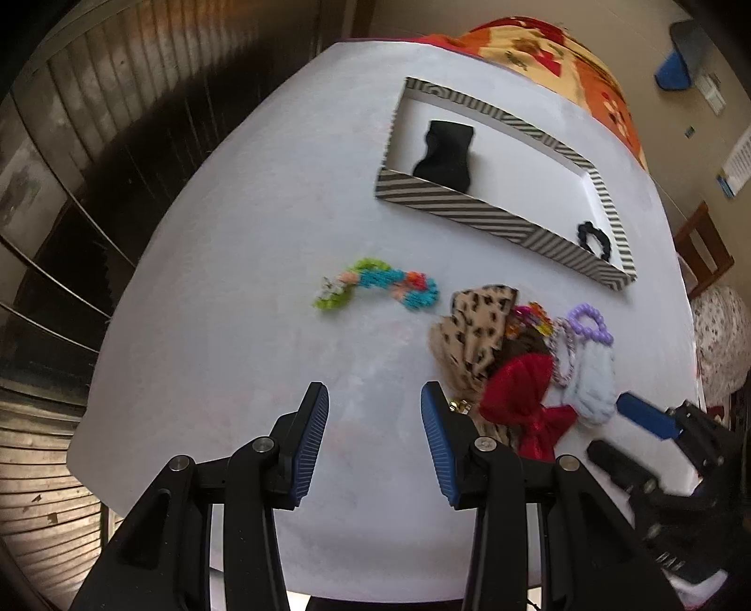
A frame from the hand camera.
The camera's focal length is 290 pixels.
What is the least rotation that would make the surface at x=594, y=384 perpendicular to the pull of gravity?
16 deg

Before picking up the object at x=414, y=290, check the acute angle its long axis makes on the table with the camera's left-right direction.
5 deg

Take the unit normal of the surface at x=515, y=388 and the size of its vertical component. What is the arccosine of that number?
15 deg

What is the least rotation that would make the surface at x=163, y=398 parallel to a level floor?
0 deg

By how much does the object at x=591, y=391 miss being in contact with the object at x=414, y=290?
12.9 centimeters

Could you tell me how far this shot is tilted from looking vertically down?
23 deg

